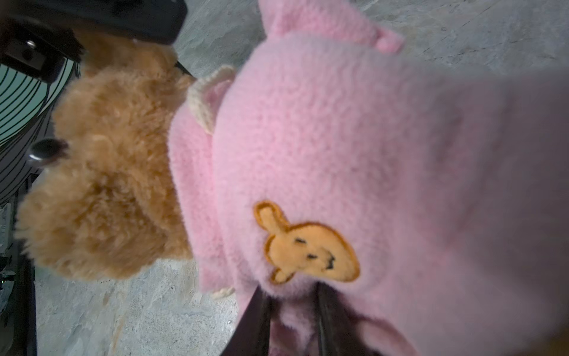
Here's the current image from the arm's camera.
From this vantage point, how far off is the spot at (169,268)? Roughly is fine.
Around 18 cm.
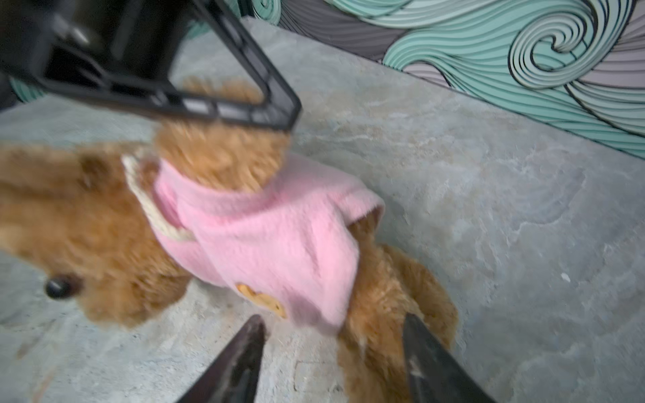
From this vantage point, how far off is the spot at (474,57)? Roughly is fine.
Around 42 cm.
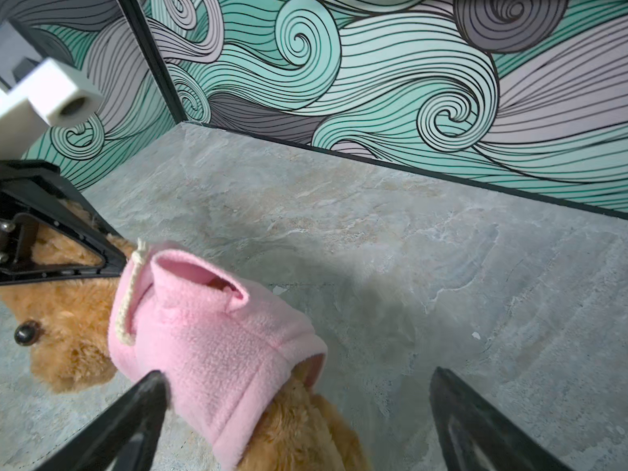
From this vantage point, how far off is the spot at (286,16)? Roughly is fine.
Around 49 cm.
